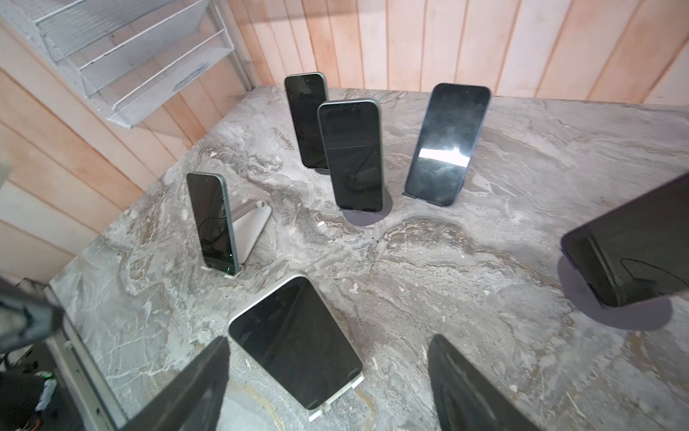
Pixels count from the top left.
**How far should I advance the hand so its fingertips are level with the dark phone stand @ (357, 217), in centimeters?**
About 27.8 centimeters.

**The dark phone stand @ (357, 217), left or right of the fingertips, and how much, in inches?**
Close to 2.0 inches right.

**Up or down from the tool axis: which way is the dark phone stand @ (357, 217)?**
Shift down.

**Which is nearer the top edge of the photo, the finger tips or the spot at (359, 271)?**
The spot at (359, 271) is nearer the top of the photo than the finger tips.

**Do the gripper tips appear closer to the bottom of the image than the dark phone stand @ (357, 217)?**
Yes.

